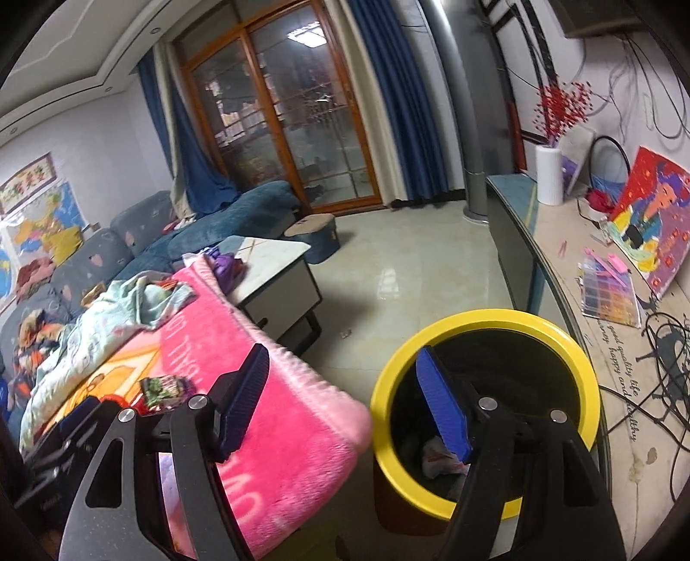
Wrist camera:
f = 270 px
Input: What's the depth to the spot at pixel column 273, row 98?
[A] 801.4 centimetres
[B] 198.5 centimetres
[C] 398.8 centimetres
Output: [B]
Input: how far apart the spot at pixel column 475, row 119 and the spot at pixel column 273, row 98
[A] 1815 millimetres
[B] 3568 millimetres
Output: [A]
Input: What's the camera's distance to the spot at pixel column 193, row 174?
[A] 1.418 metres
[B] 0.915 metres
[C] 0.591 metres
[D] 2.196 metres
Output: [D]
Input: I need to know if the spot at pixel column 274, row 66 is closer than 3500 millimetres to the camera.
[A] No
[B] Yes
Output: [B]
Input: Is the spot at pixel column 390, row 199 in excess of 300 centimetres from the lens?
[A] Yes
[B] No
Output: [B]
